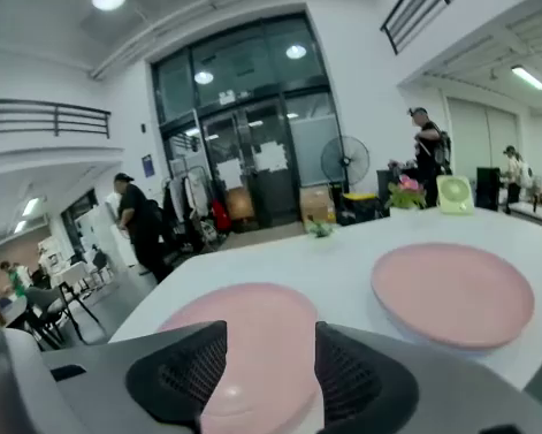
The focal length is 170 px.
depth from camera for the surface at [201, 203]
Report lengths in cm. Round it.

337

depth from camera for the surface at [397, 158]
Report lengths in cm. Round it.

295

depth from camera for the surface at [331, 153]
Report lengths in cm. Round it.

324

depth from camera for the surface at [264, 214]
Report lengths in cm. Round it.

382

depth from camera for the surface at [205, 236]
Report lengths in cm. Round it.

320

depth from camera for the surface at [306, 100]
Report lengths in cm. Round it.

319

